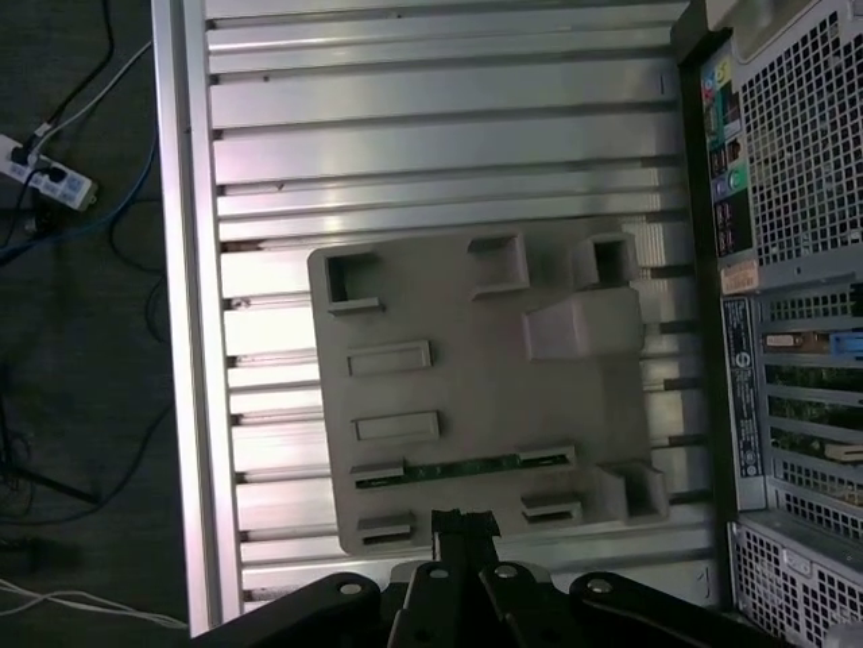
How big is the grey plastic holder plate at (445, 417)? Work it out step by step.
Real size ≈ 21.5 cm
Edges: (324, 400), (638, 366)
Apparent size = sqrt((638 - 324)^2 + (400 - 366)^2) = 316 px
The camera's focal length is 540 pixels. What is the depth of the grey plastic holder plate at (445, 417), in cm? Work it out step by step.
Depth = focal length * real size / apparent size = 540 * 21.5 / 316 = 36.7 cm
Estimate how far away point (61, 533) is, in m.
1.166
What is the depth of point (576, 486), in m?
0.360
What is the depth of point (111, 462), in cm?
117.3
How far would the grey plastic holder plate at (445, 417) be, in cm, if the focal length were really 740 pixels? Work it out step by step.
Depth = focal length * real size / apparent size = 740 * 21.5 / 316 = 50.3 cm
